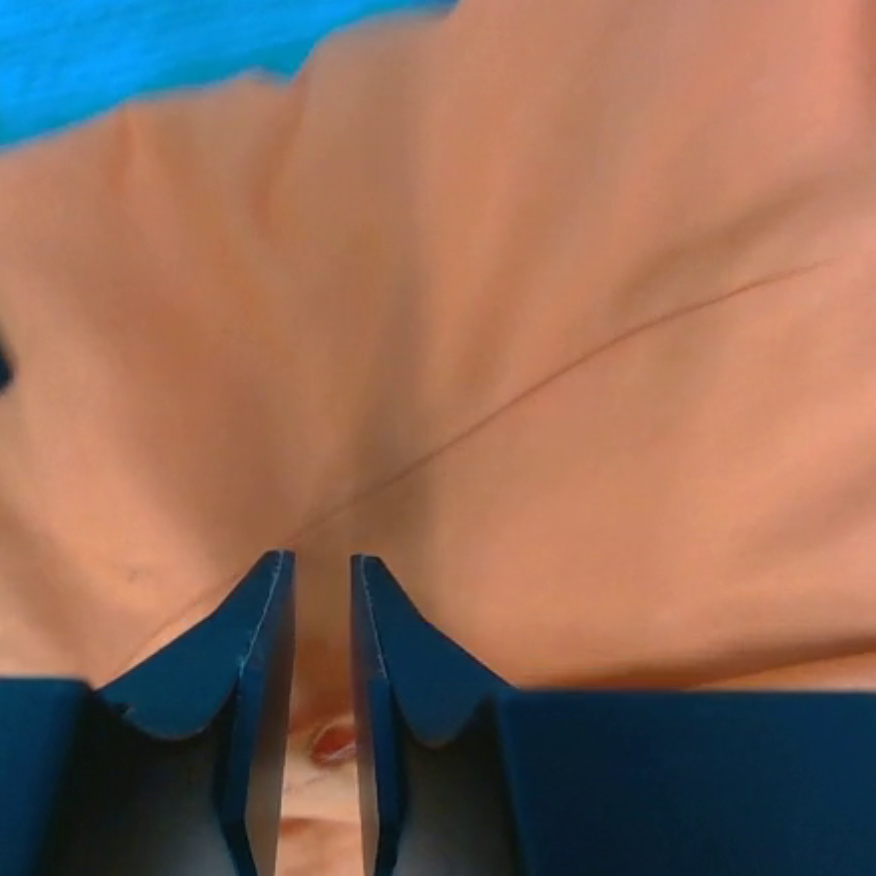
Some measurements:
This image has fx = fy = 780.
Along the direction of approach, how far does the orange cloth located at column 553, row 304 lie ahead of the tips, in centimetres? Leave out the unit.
3.0
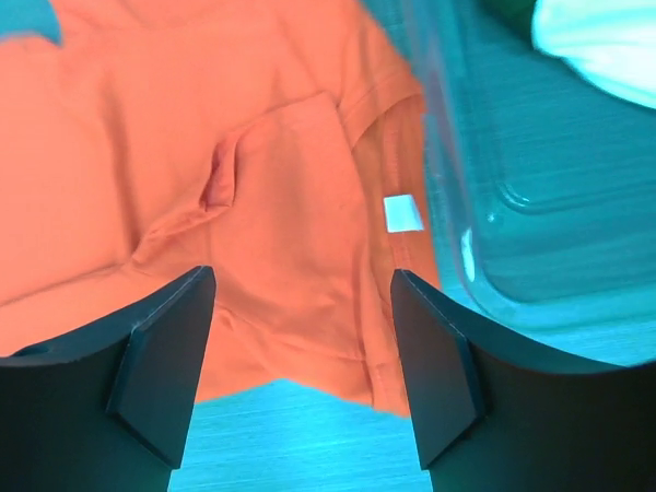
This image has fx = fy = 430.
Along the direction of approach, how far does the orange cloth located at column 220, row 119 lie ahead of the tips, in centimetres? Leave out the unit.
19.0
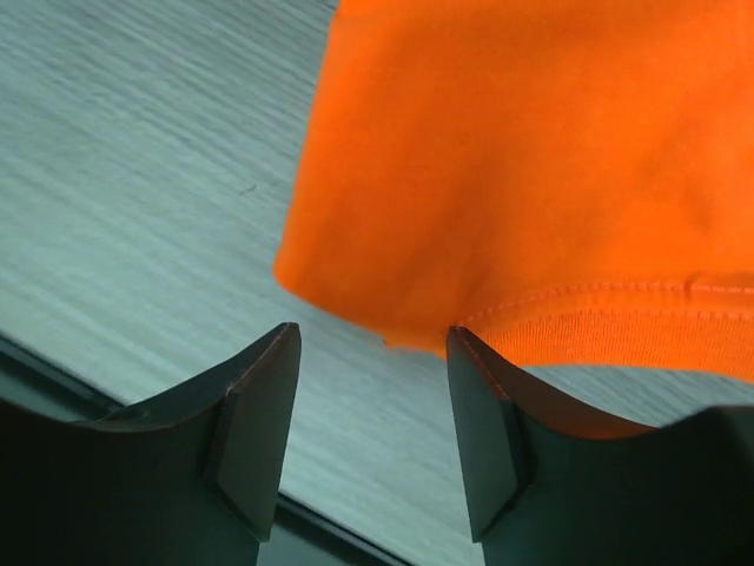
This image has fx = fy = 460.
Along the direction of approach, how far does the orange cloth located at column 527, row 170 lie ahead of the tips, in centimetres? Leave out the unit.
3.2
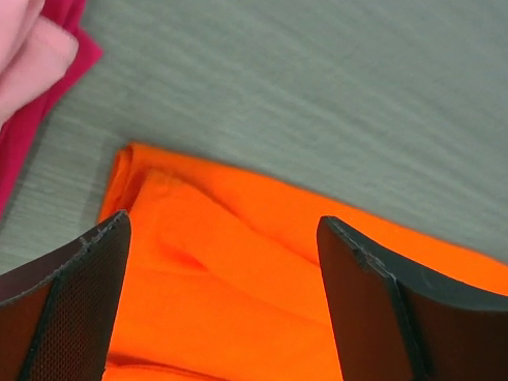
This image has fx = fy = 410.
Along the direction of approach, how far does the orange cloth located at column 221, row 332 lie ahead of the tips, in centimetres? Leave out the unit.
0.6
